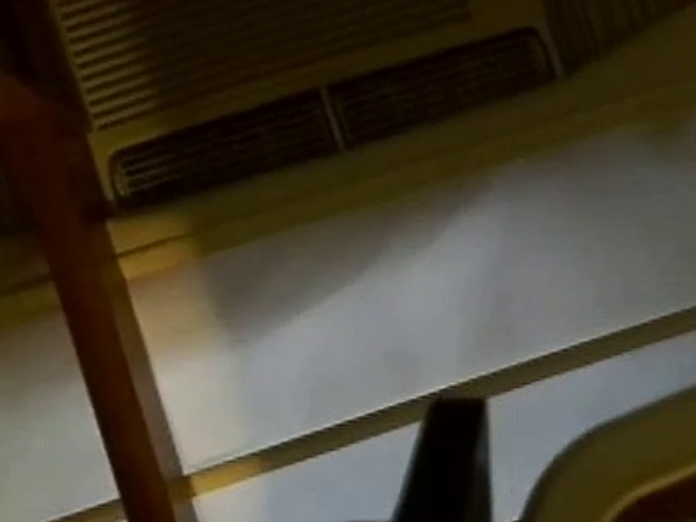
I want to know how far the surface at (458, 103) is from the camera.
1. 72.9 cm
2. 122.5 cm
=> 2.
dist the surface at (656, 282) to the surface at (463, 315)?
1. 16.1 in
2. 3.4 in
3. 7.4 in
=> 3.
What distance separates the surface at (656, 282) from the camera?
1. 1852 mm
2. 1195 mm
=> 2.
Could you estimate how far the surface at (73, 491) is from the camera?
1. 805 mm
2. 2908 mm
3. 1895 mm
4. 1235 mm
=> 4.
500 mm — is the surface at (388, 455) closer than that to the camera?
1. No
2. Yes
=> 1.
